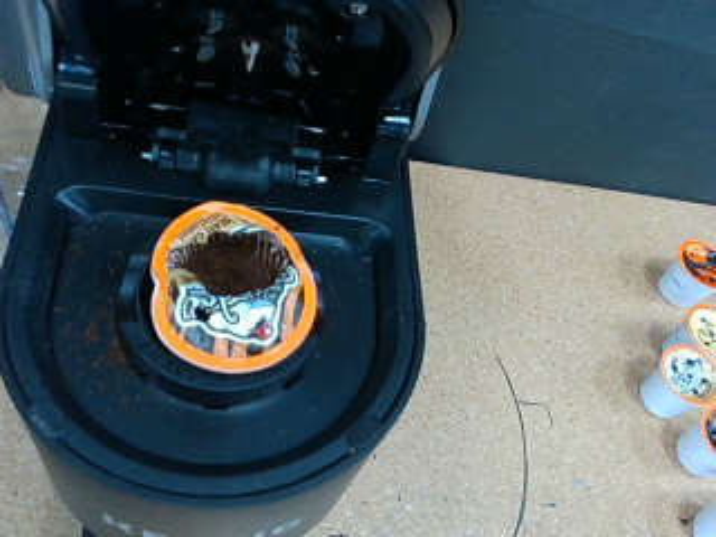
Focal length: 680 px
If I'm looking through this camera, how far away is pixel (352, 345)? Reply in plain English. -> 208 millimetres, roughly.
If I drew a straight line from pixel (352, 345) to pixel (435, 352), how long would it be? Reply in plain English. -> roughly 323 millimetres
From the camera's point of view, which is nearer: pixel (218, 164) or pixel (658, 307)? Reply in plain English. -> Pixel (218, 164), it seems.
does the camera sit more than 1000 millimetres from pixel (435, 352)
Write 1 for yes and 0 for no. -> 0
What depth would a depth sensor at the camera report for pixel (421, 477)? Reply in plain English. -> Its depth is about 468 millimetres.
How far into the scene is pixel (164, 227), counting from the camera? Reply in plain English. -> Close to 215 millimetres.
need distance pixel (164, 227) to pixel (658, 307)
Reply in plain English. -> Roughly 506 millimetres in a straight line.
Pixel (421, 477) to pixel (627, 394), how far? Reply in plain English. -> Approximately 191 millimetres.
